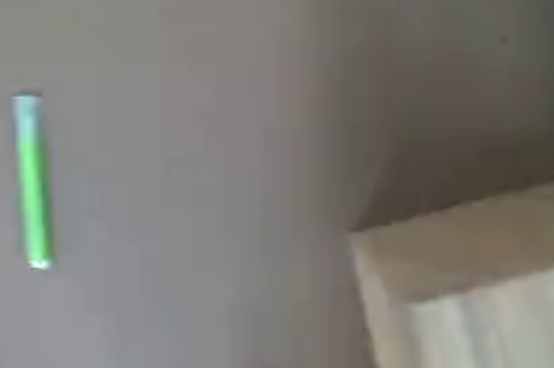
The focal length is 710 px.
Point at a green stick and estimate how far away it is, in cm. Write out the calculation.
Pixel: (31, 184)
Edge pixels: (28, 93), (39, 267)
Apparent size = √((39 − 28)² + (267 − 93)²) = 174 px
Actual size ≈ 13.4 cm
Depth = focal length × actual size ÷ apparent size = 710 × 13.4 ÷ 174 = 54.7 cm
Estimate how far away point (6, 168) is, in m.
0.544
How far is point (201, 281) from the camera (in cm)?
56.2
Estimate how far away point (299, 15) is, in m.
0.528
